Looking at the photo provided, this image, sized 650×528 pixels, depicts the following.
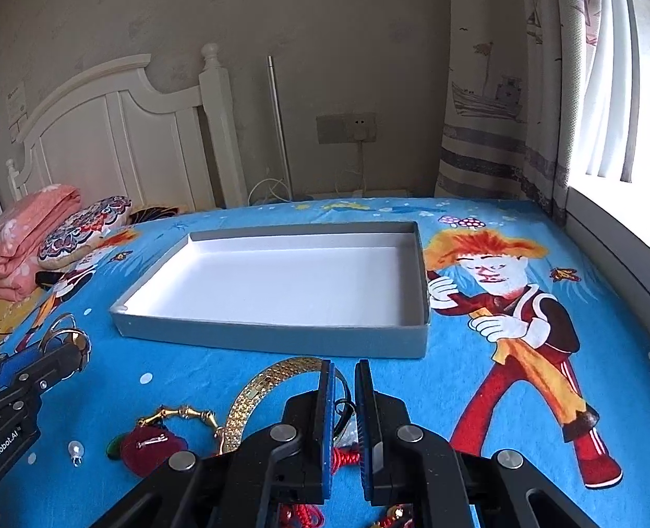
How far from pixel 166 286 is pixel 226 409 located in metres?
0.20

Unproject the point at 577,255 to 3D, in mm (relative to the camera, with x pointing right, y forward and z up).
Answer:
(307, 306, 18)

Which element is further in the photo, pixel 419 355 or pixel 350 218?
pixel 350 218

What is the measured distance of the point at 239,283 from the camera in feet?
1.09

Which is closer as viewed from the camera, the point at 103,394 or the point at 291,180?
the point at 103,394

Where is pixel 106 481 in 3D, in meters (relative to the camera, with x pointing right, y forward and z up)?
(-0.155, 0.144, -0.143)

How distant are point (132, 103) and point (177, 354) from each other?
1088 mm

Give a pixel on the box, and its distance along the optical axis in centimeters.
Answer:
[276,282], 32.4 centimeters

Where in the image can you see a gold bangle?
(261,396)

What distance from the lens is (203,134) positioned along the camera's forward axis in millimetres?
962

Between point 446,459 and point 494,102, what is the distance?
0.68 m

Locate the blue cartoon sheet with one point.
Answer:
(495, 417)

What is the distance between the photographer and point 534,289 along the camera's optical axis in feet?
0.87

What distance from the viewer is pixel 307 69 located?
84.1 cm

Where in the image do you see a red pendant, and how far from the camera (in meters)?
(156, 438), 0.151 meters

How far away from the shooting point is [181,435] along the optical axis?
18.0 cm

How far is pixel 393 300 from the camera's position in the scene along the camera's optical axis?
0.900ft

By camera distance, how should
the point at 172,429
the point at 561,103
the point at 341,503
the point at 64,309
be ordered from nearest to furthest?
the point at 341,503
the point at 172,429
the point at 561,103
the point at 64,309

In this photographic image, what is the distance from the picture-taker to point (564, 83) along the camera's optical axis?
0.29 m

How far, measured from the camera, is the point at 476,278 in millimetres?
289

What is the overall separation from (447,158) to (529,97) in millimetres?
254
